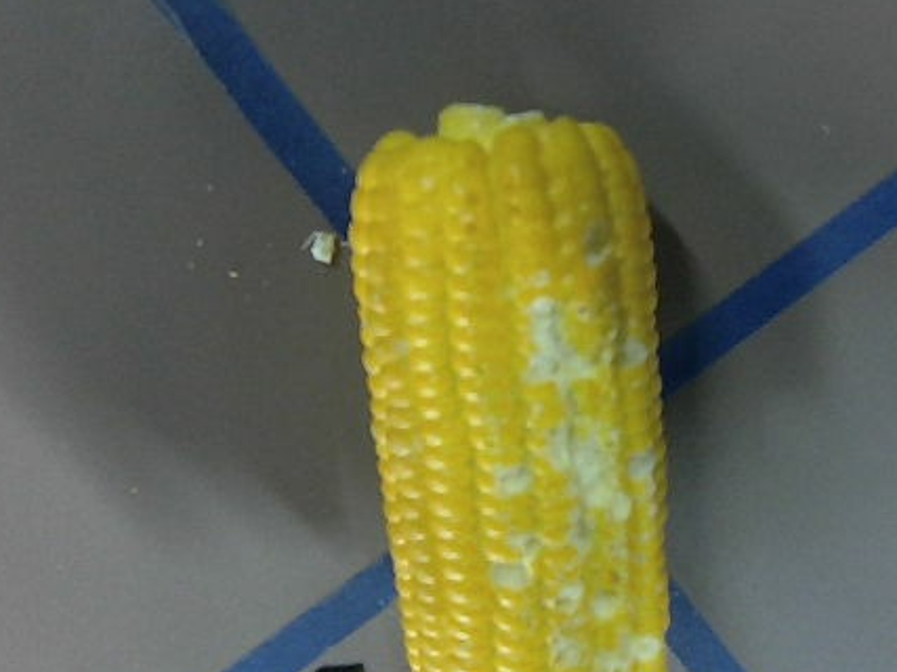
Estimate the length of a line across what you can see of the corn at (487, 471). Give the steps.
Actual span: about 4.9 cm
Edge pixels: (381, 477), (664, 462)
Apparent span = sqrt((664 - 381)^2 + (477 - 462)^2) = 283 px
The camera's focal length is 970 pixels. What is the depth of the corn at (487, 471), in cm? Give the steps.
Depth = focal length * actual span / apparent span = 970 * 4.9 / 283 = 16.8 cm
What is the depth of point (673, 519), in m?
0.21
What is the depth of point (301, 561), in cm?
20.2
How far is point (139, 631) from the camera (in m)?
0.20
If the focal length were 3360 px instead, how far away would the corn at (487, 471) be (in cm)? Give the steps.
Depth = focal length * actual span / apparent span = 3360 * 4.9 / 283 = 58.2 cm
